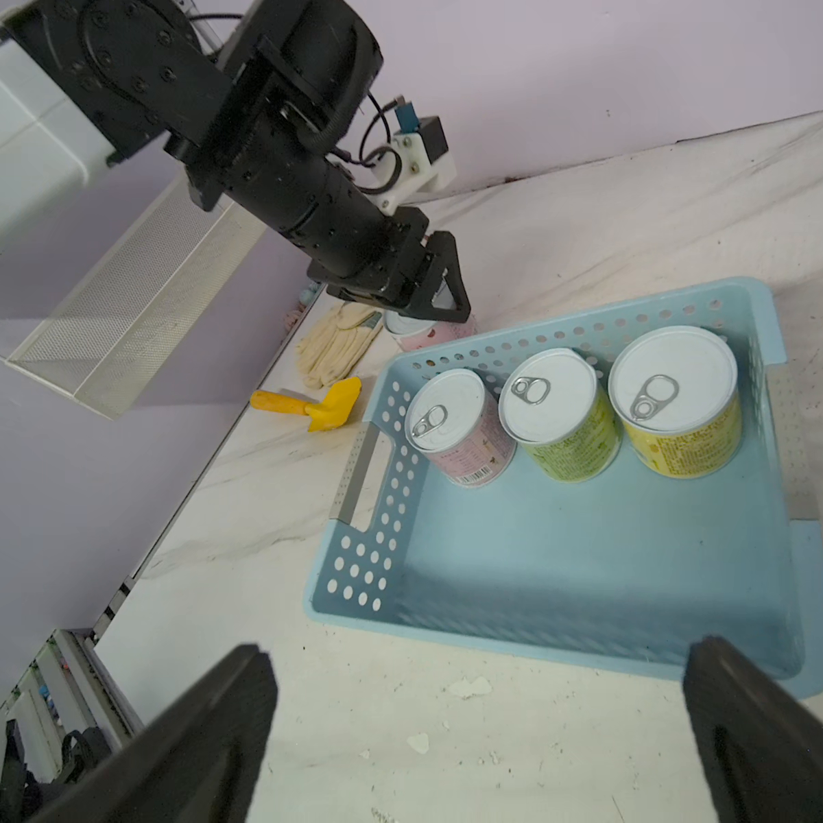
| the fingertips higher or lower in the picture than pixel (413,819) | higher |
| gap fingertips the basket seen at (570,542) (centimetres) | 25.0 |
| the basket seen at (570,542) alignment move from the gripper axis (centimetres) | right 6.7 and down 14.4 |
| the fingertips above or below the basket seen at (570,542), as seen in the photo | below |
